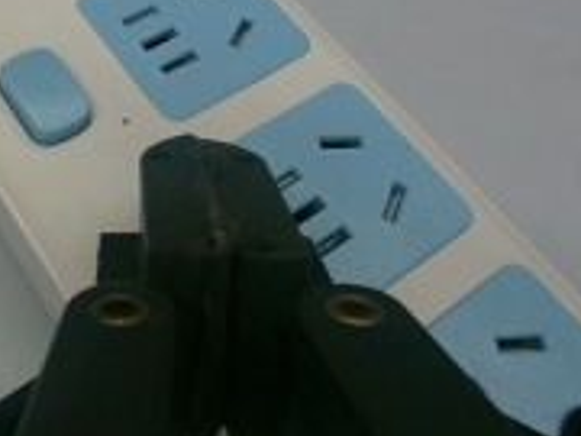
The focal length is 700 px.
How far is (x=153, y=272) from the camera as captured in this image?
0.075m

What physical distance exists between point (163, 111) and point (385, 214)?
4.1cm

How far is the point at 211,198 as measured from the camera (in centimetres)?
8.5

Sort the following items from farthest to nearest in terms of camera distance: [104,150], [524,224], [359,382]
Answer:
1. [524,224]
2. [104,150]
3. [359,382]

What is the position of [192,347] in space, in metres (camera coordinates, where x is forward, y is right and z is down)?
(0.077, -0.011, 0.014)

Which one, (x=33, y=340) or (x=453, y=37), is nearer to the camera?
(x=33, y=340)

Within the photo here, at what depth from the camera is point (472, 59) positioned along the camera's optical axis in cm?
18.7

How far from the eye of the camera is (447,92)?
18.0 cm

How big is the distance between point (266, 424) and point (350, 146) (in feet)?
0.203

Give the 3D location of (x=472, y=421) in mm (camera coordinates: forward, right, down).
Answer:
(61, 14, 16)

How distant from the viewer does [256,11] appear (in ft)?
0.446

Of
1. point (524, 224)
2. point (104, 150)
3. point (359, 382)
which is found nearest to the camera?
point (359, 382)

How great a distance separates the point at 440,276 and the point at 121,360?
0.227 ft

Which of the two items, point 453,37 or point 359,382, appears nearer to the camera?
point 359,382

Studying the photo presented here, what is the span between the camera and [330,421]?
0.066 metres

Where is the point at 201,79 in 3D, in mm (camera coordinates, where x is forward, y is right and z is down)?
(126, -16, -25)

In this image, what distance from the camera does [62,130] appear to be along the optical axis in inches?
4.43

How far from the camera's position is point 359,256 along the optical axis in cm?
11.8

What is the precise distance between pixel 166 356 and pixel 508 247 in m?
0.078

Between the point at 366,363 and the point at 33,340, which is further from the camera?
the point at 33,340

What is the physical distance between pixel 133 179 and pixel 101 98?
17 mm

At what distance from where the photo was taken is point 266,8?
0.137 m

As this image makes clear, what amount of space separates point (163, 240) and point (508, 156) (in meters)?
0.118
